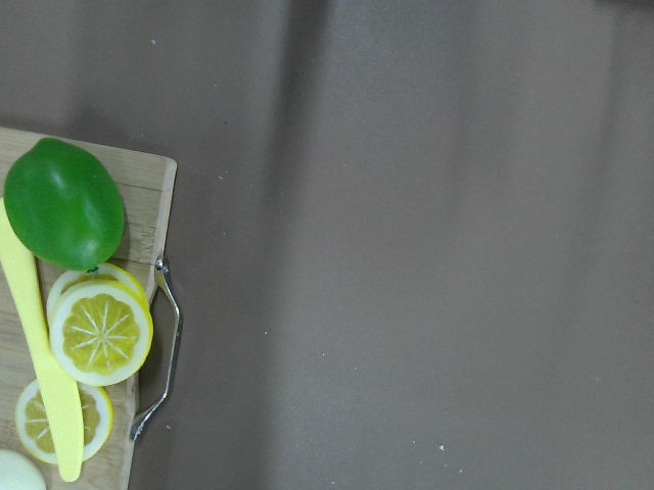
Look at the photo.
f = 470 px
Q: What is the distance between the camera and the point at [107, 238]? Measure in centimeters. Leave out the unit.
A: 25.1
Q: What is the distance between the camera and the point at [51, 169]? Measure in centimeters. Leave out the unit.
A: 23.6
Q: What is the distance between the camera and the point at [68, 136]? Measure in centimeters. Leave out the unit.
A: 29.4
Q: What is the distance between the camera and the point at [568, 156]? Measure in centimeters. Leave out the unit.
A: 29.4
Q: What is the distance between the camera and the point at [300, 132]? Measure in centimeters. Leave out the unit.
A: 29.4
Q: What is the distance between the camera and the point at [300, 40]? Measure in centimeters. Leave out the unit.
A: 29.0
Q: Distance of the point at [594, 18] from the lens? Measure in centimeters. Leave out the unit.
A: 28.8
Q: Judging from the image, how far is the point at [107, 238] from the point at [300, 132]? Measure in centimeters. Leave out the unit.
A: 12.8
